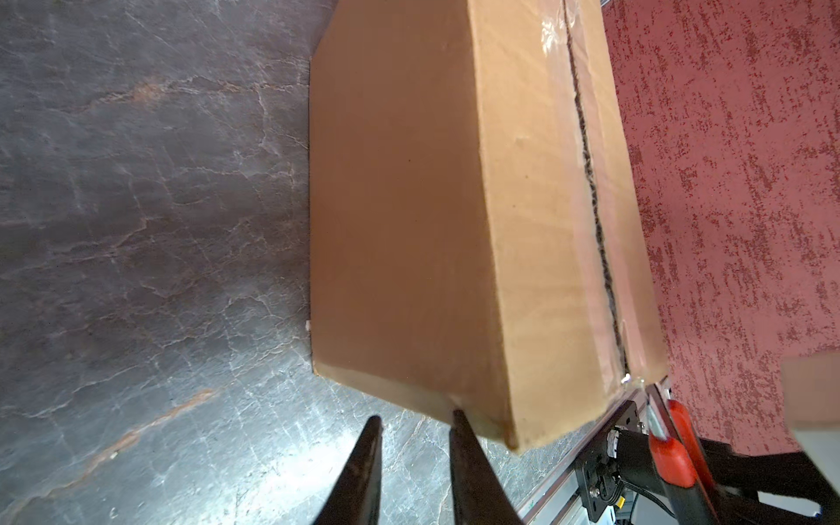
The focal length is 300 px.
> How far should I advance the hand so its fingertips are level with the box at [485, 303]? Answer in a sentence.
Looking down the gripper's axis, the fingertips are behind the box at [485, 303] by 0.7 centimeters.
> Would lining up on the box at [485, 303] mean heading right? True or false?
True.
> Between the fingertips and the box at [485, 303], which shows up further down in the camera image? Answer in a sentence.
The fingertips are further down in the camera image.
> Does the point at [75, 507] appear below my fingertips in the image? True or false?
True.
